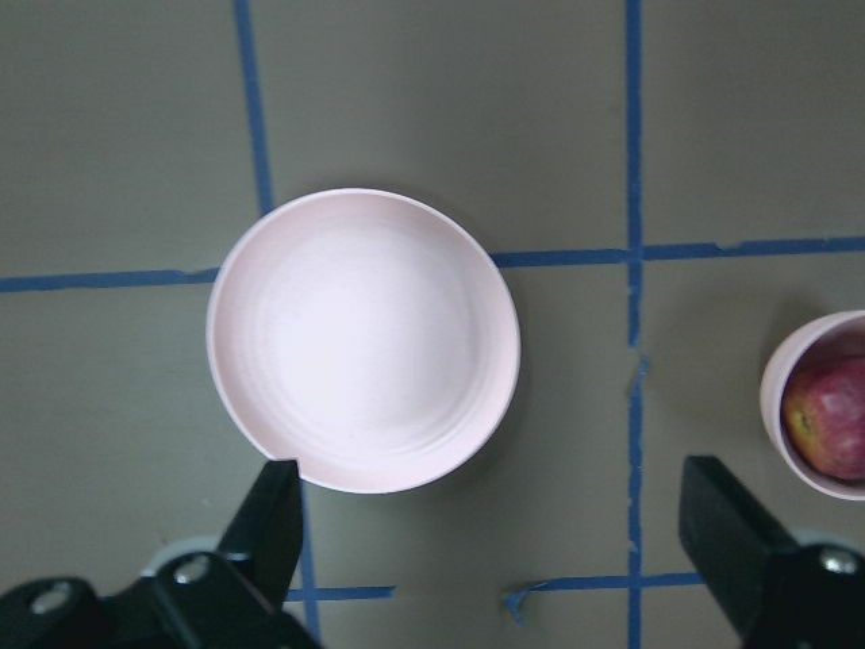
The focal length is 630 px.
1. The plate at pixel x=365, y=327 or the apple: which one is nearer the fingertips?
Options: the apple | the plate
the plate
